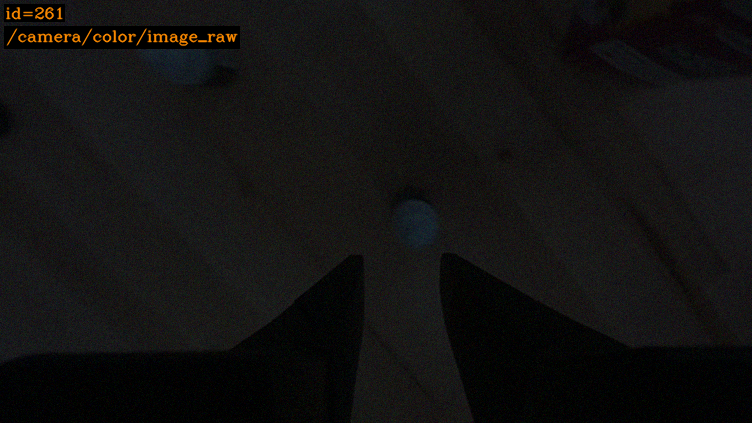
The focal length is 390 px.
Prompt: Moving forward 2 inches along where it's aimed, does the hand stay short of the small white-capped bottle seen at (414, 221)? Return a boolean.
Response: False

